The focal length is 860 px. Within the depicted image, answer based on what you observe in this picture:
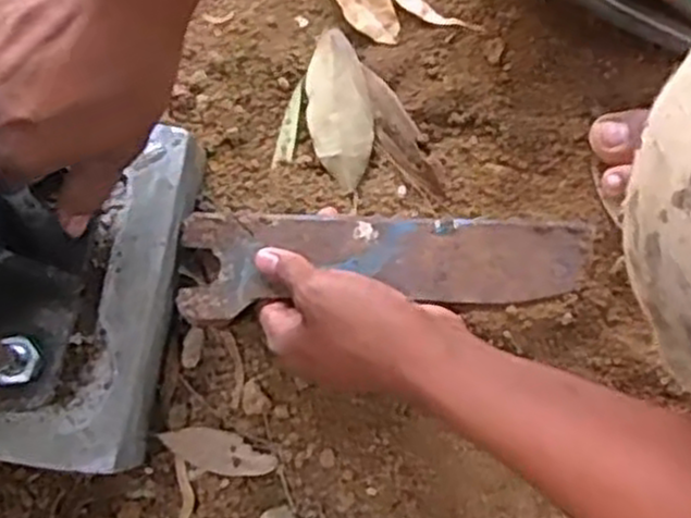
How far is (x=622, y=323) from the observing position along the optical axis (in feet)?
1.719

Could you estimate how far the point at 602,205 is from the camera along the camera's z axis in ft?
1.711

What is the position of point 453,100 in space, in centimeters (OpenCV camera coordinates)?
(7.1, -10.4, 56.0)

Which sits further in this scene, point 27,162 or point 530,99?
point 530,99

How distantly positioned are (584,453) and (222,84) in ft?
1.117

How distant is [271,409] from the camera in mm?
539

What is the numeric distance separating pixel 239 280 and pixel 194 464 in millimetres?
123

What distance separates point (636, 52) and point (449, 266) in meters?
0.188

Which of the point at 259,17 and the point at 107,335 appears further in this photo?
the point at 259,17

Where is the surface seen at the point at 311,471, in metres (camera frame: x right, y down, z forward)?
(-0.021, 0.133, 0.535)

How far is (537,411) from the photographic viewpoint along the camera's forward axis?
15.53 inches

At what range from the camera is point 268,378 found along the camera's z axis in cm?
53.8

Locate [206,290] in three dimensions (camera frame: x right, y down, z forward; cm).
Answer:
(-8.5, 1.9, 52.2)

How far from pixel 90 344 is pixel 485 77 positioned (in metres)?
0.298

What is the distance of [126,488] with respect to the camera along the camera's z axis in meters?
0.559

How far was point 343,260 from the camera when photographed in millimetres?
521

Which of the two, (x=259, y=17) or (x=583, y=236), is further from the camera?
(x=259, y=17)

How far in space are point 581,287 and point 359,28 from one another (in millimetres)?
230

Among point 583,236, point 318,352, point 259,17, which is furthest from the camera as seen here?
point 259,17

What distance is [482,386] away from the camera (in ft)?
1.363

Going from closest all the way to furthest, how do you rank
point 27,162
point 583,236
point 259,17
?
point 27,162 → point 583,236 → point 259,17

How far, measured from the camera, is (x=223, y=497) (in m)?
0.544

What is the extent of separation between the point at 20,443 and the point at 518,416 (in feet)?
0.913
